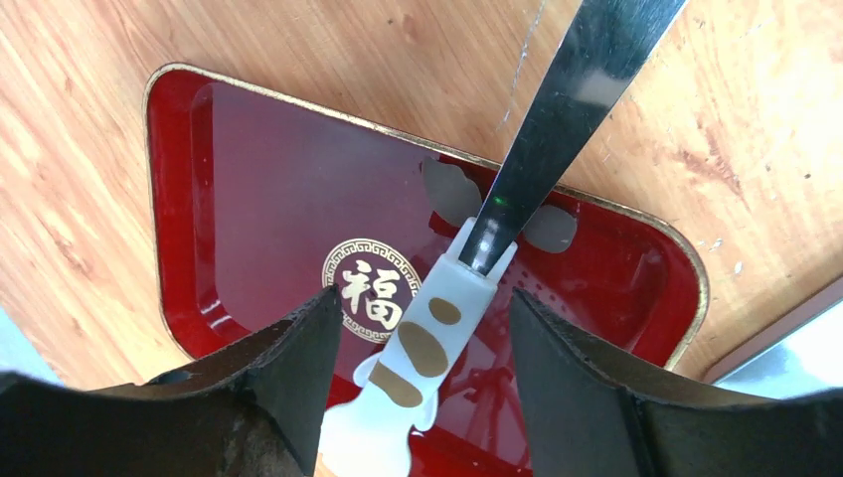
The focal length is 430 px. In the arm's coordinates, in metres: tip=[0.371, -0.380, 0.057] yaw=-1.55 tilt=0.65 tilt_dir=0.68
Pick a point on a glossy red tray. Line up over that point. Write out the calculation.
Glossy red tray: pixel (290, 196)
Going straight down, the gripper lands at: (426, 291)
Offset right in the picture ≈ -0.085 m
Offset up in the picture ≈ 0.015 m
Picture right, in the arm's axes = (cos(yaw), sin(yaw)) = (cos(-1.55), sin(-1.55)) = (0.021, -1.000)
Picture up, in the arm's axes = (-sin(yaw), cos(yaw)) = (1.000, 0.021)
Move = offset right * picture right + offset up * picture up = -0.085 * (0.021, -1.000) + 0.015 * (1.000, 0.021) = (0.013, 0.085) m
Goal = tip + move = (0.371, -0.380) + (0.013, 0.085) = (0.384, -0.295) m
Distance to move = sqrt(0.013^2 + 0.085^2) = 0.086 m
Lined up already (within 0.02 m)? 0.086 >= 0.02, so no
